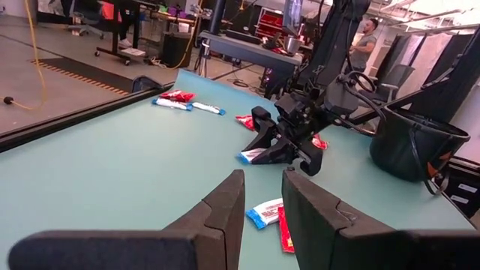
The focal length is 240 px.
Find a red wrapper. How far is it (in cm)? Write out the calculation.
Location: (178, 96)
Opposite edges: (160, 96), (194, 96)
Apparent size = 194 − 160 = 34 px
Real size ≈ 9.0 cm
Depth = focal length × real size ÷ apparent size = 240 × 9.0 ÷ 34 = 63.5 cm
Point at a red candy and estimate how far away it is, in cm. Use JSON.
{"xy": [245, 119], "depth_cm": 62.2}
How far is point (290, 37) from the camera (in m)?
1.29
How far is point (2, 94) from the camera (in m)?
2.17
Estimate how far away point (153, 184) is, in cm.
33.7
